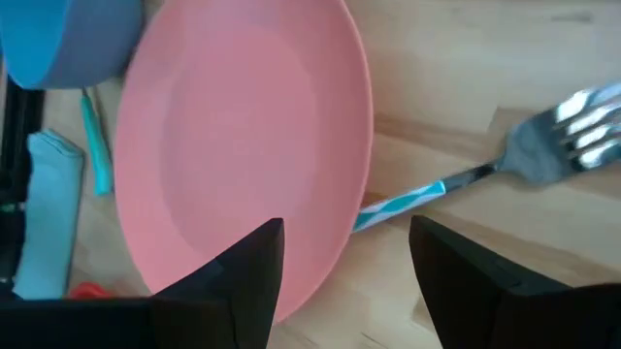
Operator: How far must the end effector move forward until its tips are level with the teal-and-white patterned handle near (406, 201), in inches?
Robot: That'd be 1.8 in.
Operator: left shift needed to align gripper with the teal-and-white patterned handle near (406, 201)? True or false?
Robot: false
